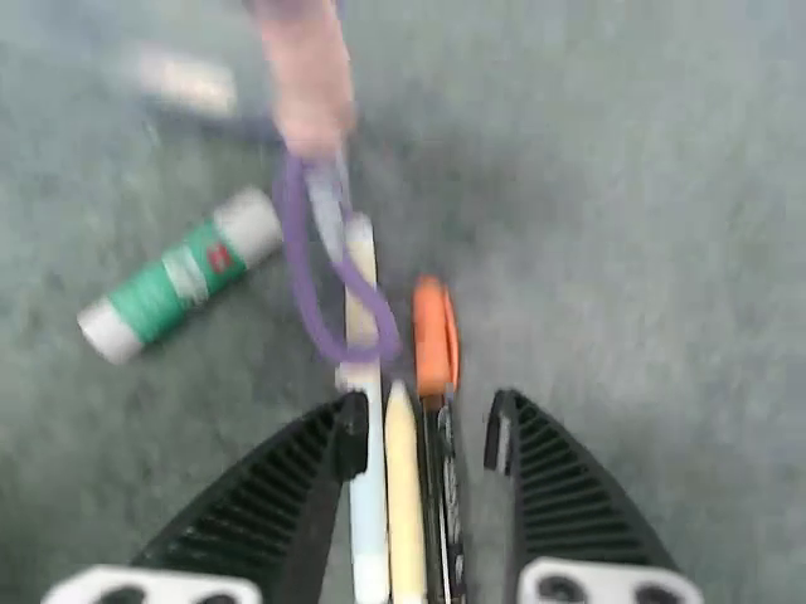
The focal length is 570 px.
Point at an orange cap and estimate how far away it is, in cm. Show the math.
Position in the image: (435, 334)
Endpoints: (414, 337), (459, 335)
Size in pixels = √((459 − 414)² + (337 − 335)²) = 45 px
Physical size ≈ 1.7 cm
Depth = focal length × physical size / size in pixels = 570 × 1.7 / 45 = 21.5 cm
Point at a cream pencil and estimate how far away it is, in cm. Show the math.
Position in the image: (402, 477)
Endpoints: (389, 493), (420, 492)
Size in pixels = √((420 − 389)² + (493 − 492)²) = 31 px
Physical size ≈ 1.1 cm
Depth = focal length × physical size / size in pixels = 570 × 1.1 / 31 = 20.2 cm
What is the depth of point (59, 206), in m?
0.239
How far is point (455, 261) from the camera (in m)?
0.235
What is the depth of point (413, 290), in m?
0.229
